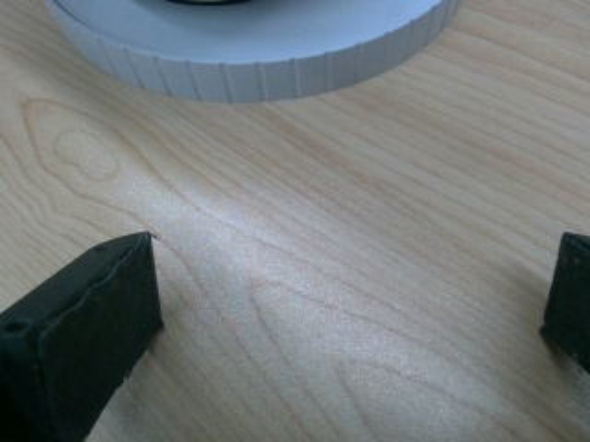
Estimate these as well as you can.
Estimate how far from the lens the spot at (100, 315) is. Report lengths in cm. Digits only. 7
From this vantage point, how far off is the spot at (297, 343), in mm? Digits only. 93
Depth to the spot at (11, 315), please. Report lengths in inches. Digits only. 2
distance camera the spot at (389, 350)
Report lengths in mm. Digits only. 90
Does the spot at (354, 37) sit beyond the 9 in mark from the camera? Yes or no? no
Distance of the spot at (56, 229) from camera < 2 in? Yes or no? no
